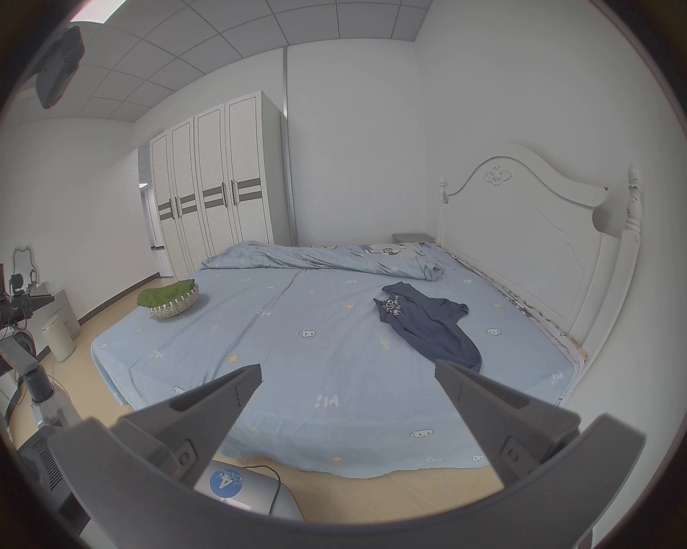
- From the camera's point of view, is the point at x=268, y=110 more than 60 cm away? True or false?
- true
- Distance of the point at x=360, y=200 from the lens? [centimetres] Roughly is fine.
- Somewhere near 198 cm.
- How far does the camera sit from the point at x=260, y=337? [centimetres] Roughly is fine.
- Somewhere near 56 cm.
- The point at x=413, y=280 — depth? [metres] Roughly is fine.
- Somewhere near 0.89 m.
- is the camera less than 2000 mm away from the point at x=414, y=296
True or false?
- true
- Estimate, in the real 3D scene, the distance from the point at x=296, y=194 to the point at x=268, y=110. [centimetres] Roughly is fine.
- My estimate is 95 cm.
